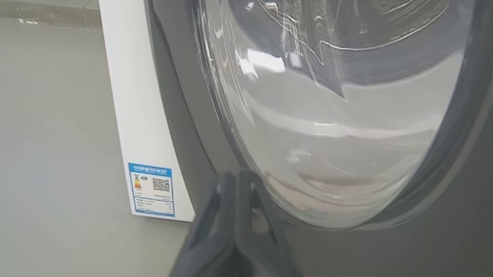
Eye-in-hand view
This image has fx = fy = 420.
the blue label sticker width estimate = 6 centimetres
